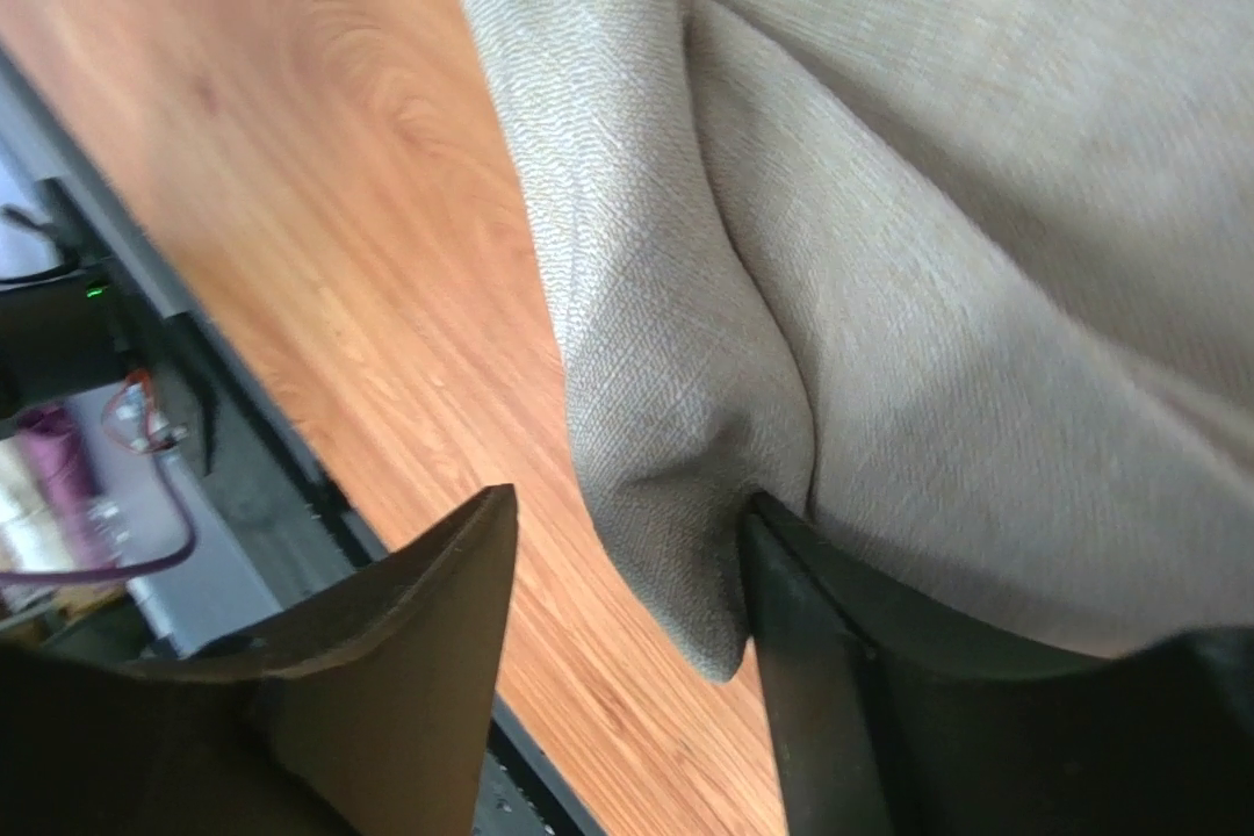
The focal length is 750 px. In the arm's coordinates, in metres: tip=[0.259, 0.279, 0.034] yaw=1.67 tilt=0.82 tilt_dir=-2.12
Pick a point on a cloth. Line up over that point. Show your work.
Cloth: at (963, 242)
Where the gripper would land: (633, 501)
Gap right in the image ≈ 0.050 m
Gap up in the image ≈ 0.055 m
Image right, in the arm's axes = (cos(yaw), sin(yaw)) = (cos(1.67), sin(1.67)) = (-0.099, 0.995)
Image up, in the arm's axes = (-sin(yaw), cos(yaw)) = (-0.995, -0.099)
Move = gap right * image right + gap up * image up = 0.050 * (-0.099, 0.995) + 0.055 * (-0.995, -0.099) = (-0.060, 0.044) m
New position = tip + move = (0.259, 0.279) + (-0.060, 0.044) = (0.199, 0.323) m
Distance to move = sqrt((-0.060)^2 + 0.044^2) = 0.074 m
Lined up before the move (within 0.02 m)? 0.074 >= 0.02, so no
